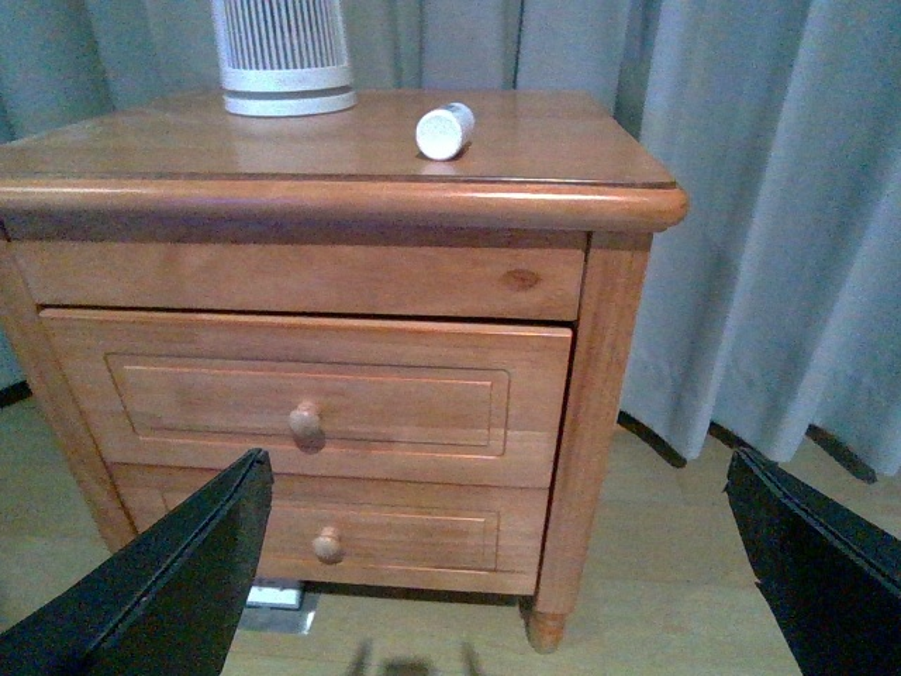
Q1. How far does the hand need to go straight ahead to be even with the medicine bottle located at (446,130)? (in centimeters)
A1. 29.9 centimeters forward.

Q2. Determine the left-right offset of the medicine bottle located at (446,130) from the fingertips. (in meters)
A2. 0.012 meters to the left, approximately.

